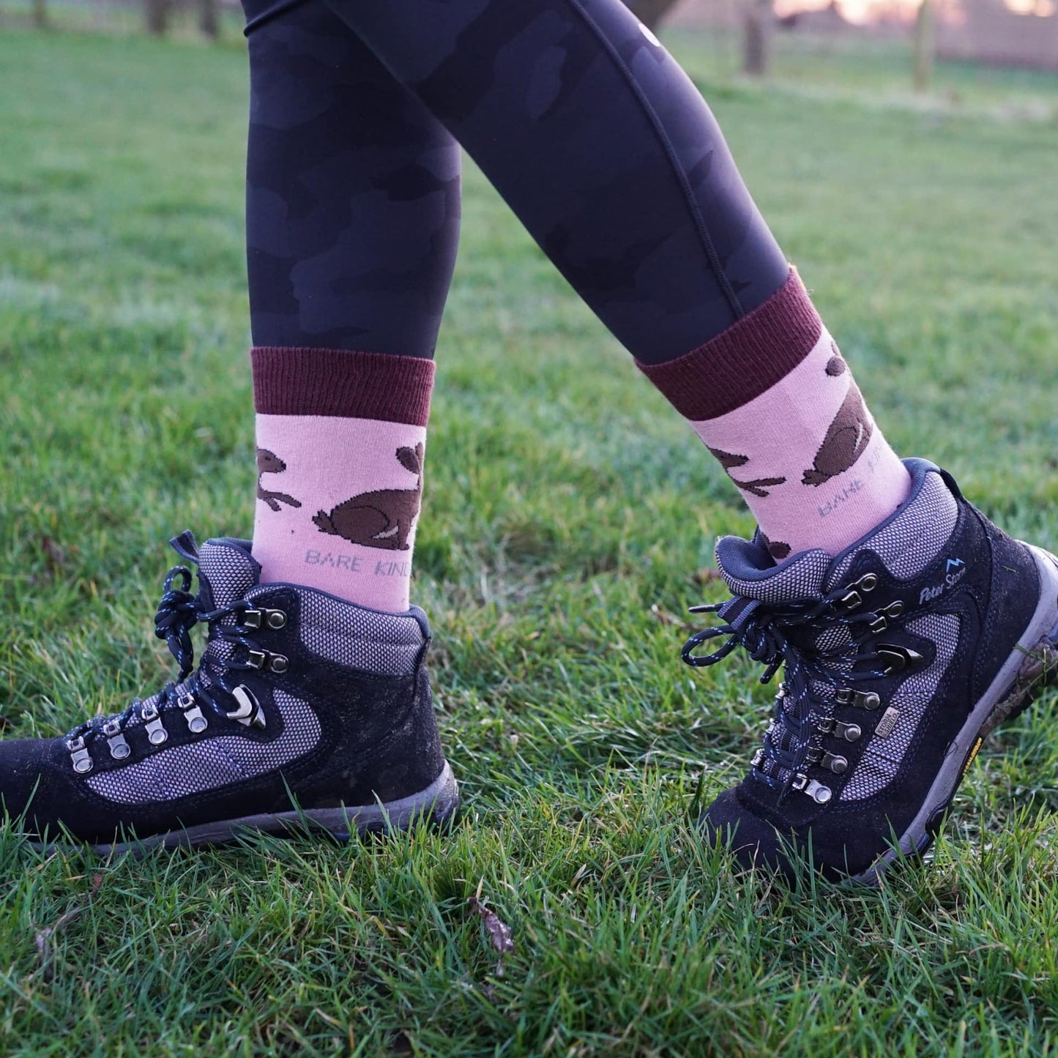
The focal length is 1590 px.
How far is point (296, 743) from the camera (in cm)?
99.6
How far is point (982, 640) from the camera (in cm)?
98.7
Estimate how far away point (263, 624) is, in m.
0.976
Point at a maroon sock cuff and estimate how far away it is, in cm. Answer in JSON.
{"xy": [742, 356], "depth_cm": 88.2}
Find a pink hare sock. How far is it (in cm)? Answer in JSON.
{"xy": [789, 425], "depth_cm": 90.6}
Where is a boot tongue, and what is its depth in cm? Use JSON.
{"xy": [769, 575], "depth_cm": 92.5}
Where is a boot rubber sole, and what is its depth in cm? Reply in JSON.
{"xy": [307, 820], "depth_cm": 100.5}
